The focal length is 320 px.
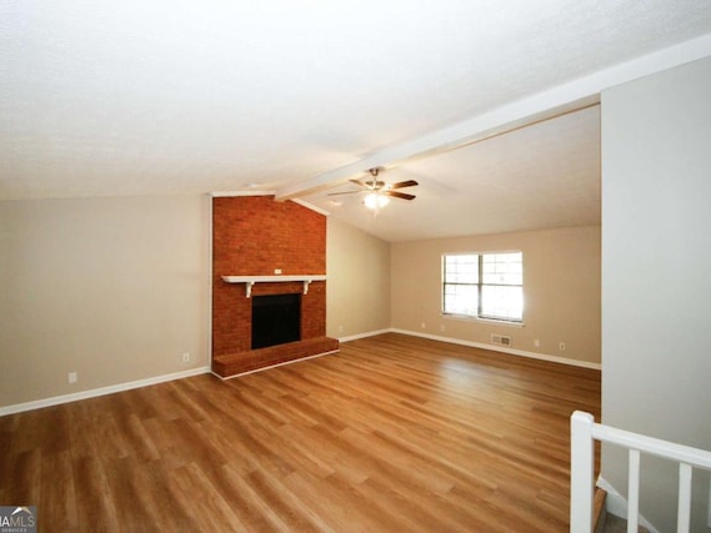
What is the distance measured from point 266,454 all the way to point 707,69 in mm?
3821

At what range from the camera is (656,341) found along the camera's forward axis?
181 centimetres

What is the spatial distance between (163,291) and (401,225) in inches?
171

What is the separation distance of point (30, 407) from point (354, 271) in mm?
5366

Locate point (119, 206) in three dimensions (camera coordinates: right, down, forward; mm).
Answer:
(-3035, -772, 4148)

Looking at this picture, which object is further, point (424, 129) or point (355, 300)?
point (355, 300)

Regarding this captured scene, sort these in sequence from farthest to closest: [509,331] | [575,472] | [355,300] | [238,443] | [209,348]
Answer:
1. [355,300]
2. [509,331]
3. [209,348]
4. [238,443]
5. [575,472]

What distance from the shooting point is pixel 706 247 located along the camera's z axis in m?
1.65

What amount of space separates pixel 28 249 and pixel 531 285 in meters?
7.19

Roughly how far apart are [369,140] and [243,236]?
3160 millimetres

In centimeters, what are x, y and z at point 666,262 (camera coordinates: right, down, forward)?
(171, -2, 177)

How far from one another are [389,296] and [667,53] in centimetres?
673

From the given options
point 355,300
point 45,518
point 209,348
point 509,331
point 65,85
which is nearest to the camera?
point 65,85

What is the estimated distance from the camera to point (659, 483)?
1.80 metres

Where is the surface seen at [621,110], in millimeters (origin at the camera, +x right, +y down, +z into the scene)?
(1584, -929, 1911)

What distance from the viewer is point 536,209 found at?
15.5 feet

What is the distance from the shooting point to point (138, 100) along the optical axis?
172 centimetres

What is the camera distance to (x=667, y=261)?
5.79ft

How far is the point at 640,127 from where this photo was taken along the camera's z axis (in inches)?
72.9

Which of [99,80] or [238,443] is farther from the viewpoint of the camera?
[238,443]

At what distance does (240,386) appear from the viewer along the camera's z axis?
4.36 metres

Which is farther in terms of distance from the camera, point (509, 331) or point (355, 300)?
point (355, 300)

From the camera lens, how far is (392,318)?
26.6 feet
